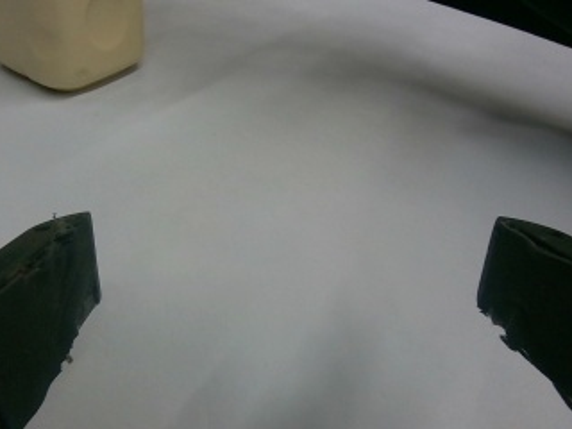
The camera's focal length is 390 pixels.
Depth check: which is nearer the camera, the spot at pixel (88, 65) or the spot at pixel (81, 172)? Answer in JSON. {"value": "spot at pixel (81, 172)"}
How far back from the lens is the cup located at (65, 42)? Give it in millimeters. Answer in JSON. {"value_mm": 206}
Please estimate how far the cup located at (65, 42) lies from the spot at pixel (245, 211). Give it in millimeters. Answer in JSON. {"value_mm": 142}
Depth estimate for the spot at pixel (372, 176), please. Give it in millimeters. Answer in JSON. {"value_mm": 235}
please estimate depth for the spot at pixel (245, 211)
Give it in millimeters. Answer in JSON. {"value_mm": 193}
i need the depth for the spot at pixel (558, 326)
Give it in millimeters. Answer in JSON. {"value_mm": 73}
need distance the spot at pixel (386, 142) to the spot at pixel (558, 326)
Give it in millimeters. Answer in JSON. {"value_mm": 204}
